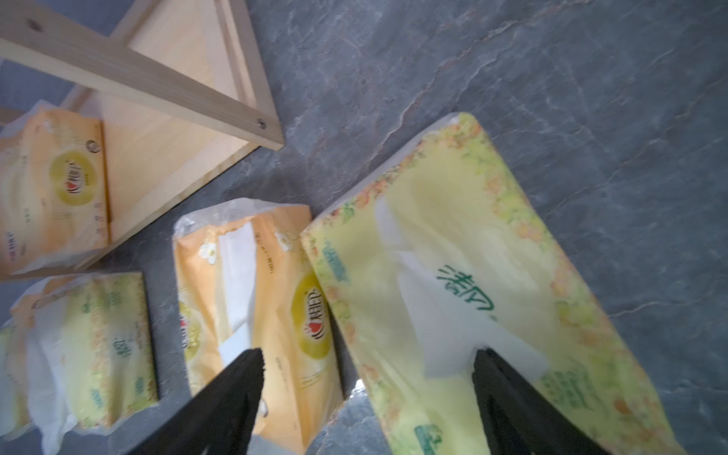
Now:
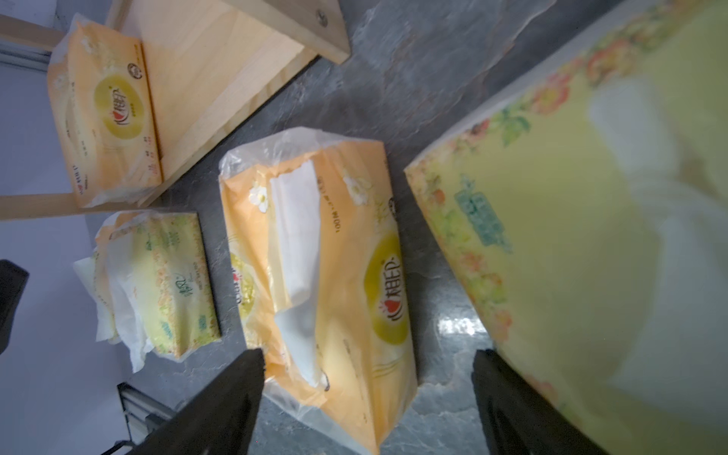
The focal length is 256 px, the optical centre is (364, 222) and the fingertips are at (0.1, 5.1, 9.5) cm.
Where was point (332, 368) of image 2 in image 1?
[268, 389]
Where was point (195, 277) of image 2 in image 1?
[136, 337]
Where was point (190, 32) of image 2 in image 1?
[153, 120]
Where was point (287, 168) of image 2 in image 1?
[232, 227]
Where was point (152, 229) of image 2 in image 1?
[92, 290]
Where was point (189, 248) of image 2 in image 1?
[131, 308]
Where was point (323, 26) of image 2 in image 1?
[263, 129]
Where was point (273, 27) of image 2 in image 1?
[220, 131]
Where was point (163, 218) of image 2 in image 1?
[106, 278]
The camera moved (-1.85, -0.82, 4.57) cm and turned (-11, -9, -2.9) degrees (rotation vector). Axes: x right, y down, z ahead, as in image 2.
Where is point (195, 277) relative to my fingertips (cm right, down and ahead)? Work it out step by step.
In image 1: (136, 337)
Lens distortion: small, but non-square pixels can throw off triangulation
Depth by eye ~ 24.2 cm
Right of the camera ~ -16.0 cm
Down from the camera ~ 4.9 cm
From the fingertips = (right, down, depth) - fingertips = (-16.0, 4.9, 24.2) - (0.1, 5.1, 9.5) = (-16.1, -0.2, 14.7) cm
Between the fingers? no
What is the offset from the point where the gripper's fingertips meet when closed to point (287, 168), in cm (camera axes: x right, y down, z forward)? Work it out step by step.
In image 1: (232, 227)
Lens distortion: small
Without the rotation = (232, 227) rotated by (11, 9, 2.9) degrees = (279, 173)
Shift in x = 279 - 287 = -8 px, too small to triangulate
Depth by eye ~ 10.5 cm
Right of the camera = (x - centre x) * depth / focal length = (287 - 364) * 10.5 / 256 = -3.2 cm
Down from the camera = (y - centre y) * depth / focal length = (168 - 222) * 10.5 / 256 = -2.2 cm
From the fingertips = (right, down, depth) - fingertips = (-3.2, -2.2, 10.5) - (0.1, 5.1, 9.5) = (-3.3, -7.3, 1.0) cm
Between the fingers? no
